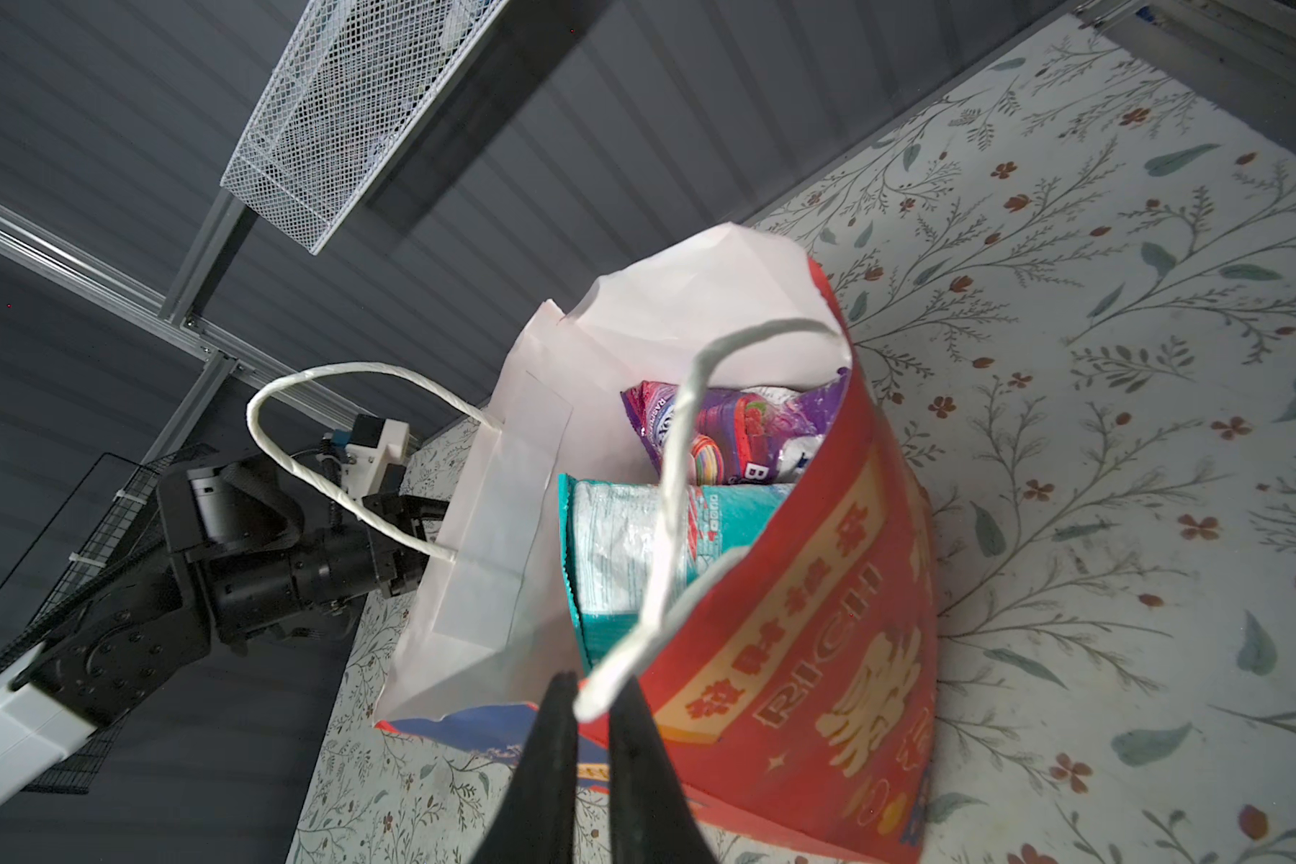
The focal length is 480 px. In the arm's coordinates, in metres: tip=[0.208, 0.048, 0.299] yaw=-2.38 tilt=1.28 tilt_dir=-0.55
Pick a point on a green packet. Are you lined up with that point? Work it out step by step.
Green packet: at (605, 511)
Going straight down, the gripper lands at: (599, 700)
Gap right in the image ≈ -0.051 m
Gap up in the image ≈ 0.091 m
Image right, in the arm's axes = (cos(yaw), sin(yaw)) = (cos(-2.38), sin(-2.38)) = (-0.724, -0.690)
Image up, in the arm's axes = (-sin(yaw), cos(yaw)) = (0.690, -0.724)
Move = gap right × image right + gap up × image up = -0.051 × (-0.724, -0.690) + 0.091 × (0.690, -0.724) = (0.100, -0.031) m
New position = tip + move = (0.208, 0.048) + (0.100, -0.031) = (0.308, 0.017) m
Distance to move = √(0.100² + (-0.031)²) = 0.105 m
Lined up (within 0.02 m)? 0.105 ≥ 0.02, so no
